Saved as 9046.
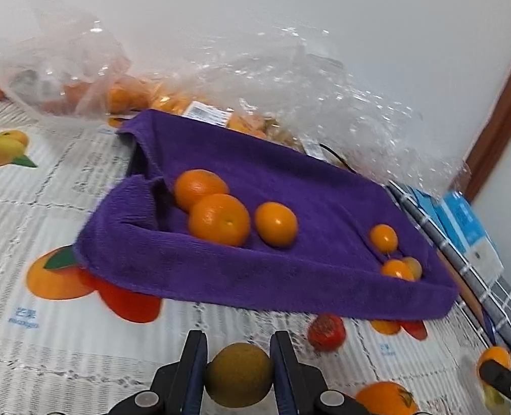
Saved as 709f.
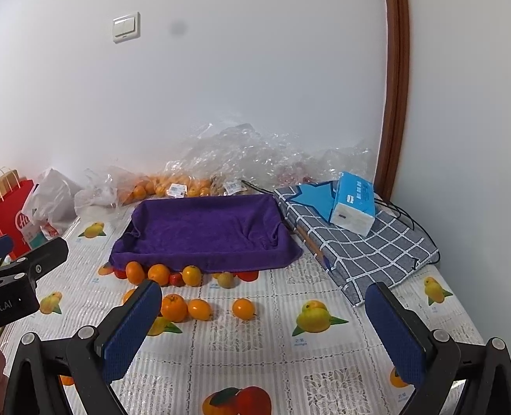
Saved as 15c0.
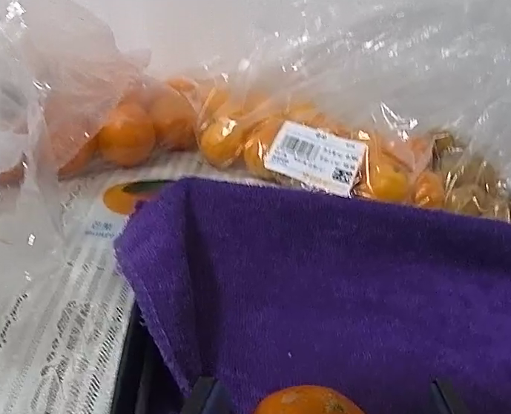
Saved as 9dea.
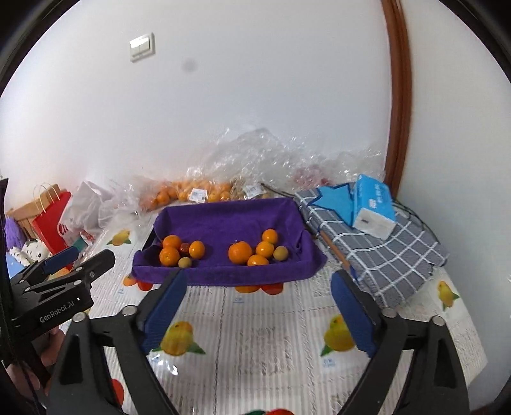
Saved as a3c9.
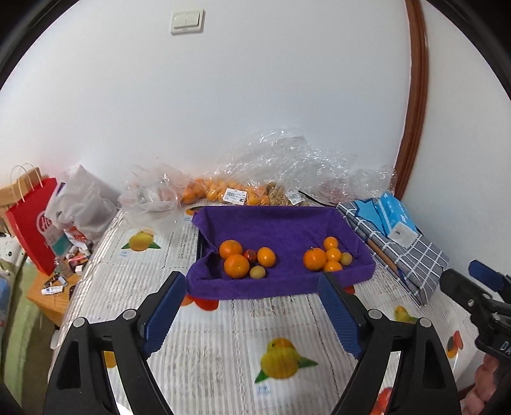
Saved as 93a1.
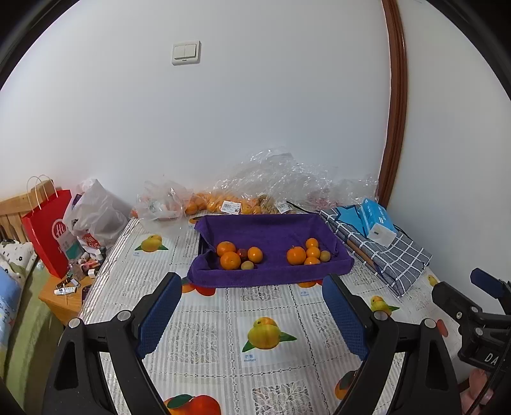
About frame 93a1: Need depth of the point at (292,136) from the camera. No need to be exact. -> 61 cm
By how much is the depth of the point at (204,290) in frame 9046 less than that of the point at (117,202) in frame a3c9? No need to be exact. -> 41 cm
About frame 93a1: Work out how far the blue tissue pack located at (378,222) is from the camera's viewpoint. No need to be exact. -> 46 cm
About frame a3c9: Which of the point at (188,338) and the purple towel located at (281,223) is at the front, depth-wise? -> The point at (188,338)
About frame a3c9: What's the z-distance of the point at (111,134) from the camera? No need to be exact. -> 45 cm
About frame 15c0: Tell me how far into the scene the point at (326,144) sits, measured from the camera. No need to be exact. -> 29 cm
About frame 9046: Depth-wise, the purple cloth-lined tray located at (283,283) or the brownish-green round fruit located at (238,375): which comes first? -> The brownish-green round fruit
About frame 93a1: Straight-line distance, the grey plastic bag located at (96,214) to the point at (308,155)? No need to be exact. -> 75 cm
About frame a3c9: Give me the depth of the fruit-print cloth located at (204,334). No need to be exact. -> 24 cm
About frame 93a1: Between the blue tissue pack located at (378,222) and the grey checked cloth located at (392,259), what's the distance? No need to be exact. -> 11 cm
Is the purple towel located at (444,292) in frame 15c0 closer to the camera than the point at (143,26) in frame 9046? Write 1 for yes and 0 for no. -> 1
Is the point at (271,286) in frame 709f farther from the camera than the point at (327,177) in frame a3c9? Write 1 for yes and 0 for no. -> 0
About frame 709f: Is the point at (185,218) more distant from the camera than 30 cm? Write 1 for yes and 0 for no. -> 1
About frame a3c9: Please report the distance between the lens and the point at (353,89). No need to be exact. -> 46 cm
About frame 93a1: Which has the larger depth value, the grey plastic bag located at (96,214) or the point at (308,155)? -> The point at (308,155)
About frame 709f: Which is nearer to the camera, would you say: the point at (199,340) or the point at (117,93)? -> The point at (199,340)
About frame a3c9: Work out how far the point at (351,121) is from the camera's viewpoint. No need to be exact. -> 52 cm
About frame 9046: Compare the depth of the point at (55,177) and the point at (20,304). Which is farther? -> The point at (55,177)
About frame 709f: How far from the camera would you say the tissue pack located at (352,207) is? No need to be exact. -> 45 cm
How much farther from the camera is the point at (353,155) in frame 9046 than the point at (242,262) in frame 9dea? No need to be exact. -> 14 cm
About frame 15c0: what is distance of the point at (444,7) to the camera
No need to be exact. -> 32 cm
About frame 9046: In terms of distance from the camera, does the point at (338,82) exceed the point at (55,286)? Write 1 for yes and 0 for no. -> 1
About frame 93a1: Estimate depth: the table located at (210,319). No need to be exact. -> 30 cm
